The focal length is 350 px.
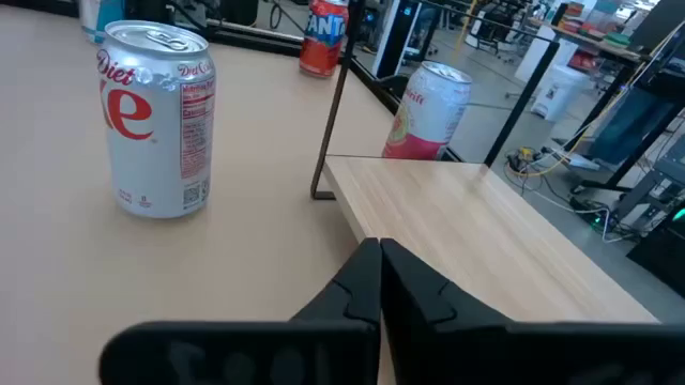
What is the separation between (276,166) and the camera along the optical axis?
34.7 cm

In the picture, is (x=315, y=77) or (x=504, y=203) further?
(x=315, y=77)

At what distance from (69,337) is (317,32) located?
0.54 metres

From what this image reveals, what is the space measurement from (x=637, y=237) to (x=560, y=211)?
1.491 feet

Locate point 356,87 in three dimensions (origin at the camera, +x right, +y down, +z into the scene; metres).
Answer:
(0.016, -0.199, 0.638)

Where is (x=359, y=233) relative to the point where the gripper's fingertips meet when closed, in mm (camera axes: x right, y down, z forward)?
(-3, 8, 132)

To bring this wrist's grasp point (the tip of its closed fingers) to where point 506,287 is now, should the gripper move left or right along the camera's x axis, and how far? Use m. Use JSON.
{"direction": "right", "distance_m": 0.094}

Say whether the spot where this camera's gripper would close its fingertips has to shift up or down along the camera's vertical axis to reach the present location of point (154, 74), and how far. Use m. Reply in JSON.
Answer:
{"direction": "up", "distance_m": 0.085}

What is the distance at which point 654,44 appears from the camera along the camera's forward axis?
258.8 centimetres

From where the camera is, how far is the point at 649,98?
2625mm

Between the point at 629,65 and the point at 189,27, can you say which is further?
the point at 629,65

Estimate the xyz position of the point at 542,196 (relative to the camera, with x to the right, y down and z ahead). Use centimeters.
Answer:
(135.7, 0.6, 241.5)

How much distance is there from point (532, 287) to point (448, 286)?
198 mm

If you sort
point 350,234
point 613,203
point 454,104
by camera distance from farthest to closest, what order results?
point 613,203 > point 454,104 > point 350,234

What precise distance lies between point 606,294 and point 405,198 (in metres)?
0.16

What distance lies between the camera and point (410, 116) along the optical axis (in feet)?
1.18

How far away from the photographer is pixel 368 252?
0.302ft

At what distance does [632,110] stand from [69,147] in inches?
139.78

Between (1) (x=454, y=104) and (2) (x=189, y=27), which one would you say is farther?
(2) (x=189, y=27)

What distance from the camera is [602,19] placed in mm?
3815

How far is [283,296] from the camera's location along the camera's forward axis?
221mm

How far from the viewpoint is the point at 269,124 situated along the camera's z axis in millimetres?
420

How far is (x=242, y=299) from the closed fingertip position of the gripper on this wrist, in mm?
135

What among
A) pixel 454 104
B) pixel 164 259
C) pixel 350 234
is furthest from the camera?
pixel 454 104

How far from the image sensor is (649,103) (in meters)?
2.63

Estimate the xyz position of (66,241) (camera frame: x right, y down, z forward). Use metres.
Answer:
(-0.175, 0.028, 0.213)

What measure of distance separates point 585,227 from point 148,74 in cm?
257.7
